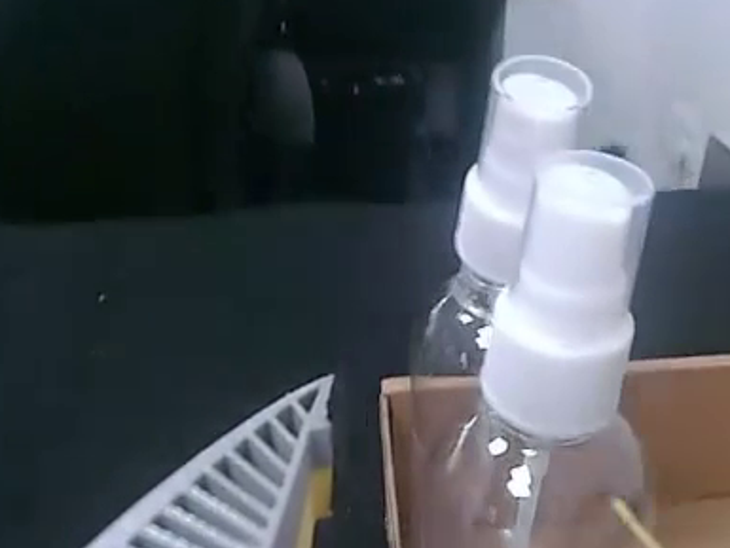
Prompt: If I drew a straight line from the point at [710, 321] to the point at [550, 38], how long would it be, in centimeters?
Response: Roughly 151.5 cm in a straight line.

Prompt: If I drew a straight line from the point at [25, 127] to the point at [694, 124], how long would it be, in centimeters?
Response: Roughly 124.5 cm in a straight line.

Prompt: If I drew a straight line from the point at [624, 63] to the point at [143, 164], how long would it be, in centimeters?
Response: Roughly 137.2 cm in a straight line.

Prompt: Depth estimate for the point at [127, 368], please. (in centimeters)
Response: The camera is 33.5 cm from the point at [127, 368].

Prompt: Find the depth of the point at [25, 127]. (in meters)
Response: The depth is 0.586 m.

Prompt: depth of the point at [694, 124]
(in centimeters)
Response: It's roughly 150.9 cm from the lens.

